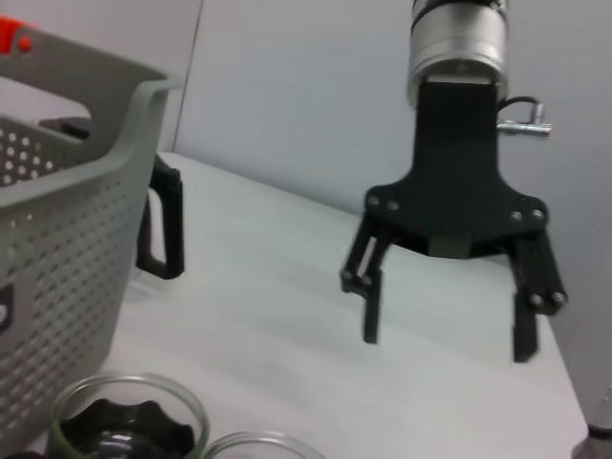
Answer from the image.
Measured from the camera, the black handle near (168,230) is 465mm away.
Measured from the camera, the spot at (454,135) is 340mm away.
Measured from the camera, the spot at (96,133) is 376mm away.
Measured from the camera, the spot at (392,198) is 332mm away.
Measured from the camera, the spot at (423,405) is 447mm away.
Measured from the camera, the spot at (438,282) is 705mm away.
